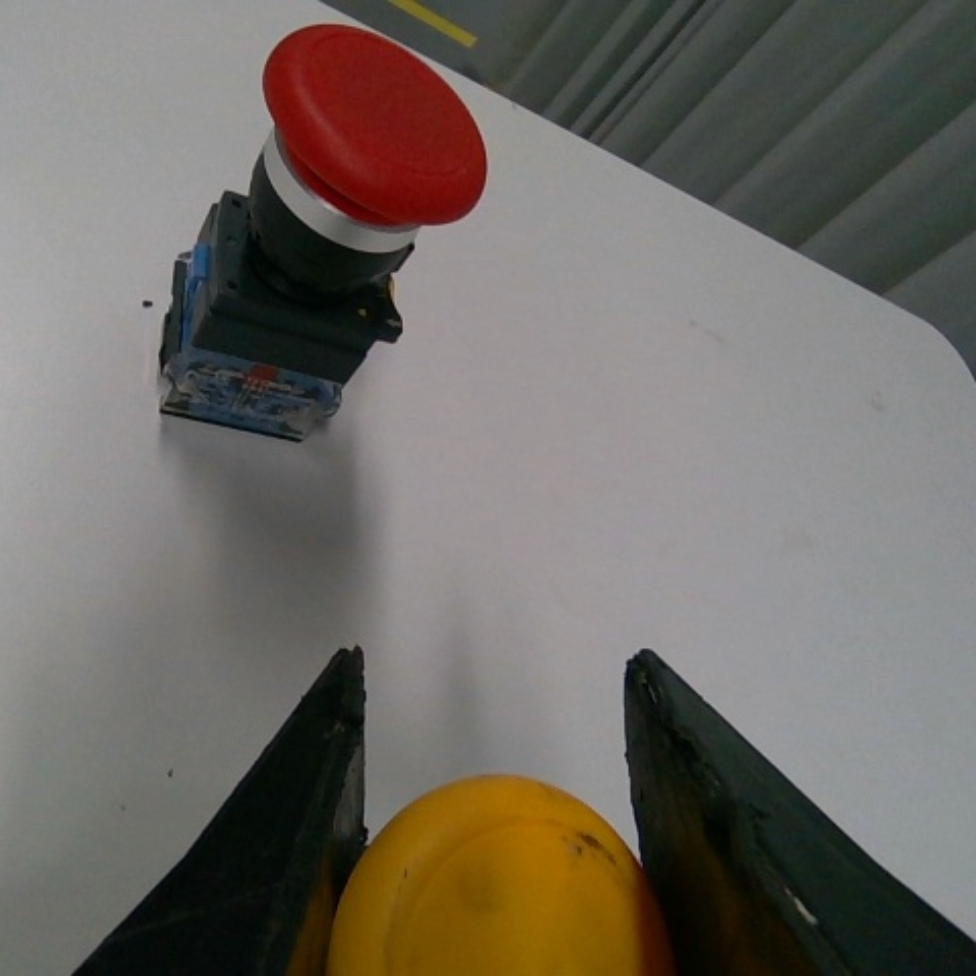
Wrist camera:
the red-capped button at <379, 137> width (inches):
1.4
